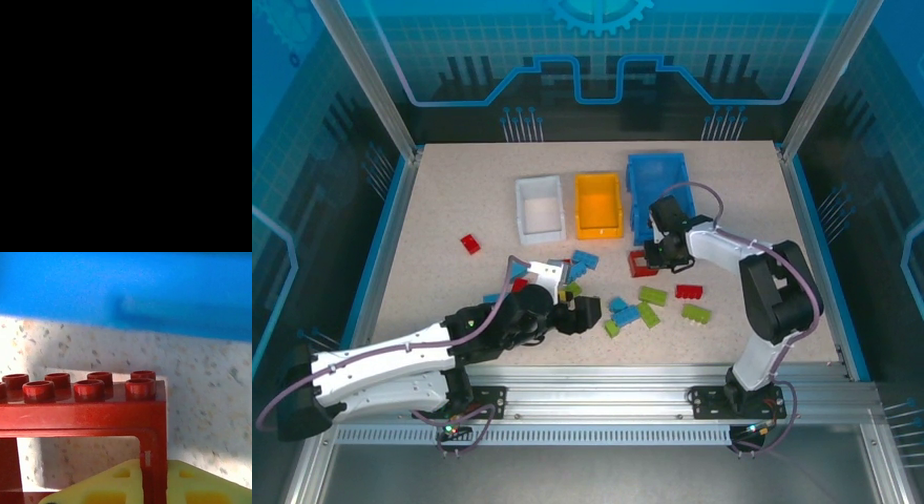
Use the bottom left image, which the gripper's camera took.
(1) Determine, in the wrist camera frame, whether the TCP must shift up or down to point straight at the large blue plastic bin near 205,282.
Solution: Up
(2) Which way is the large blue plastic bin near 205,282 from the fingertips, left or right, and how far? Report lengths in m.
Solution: Right 0.009 m
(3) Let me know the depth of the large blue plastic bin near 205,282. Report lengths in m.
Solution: 0.049 m
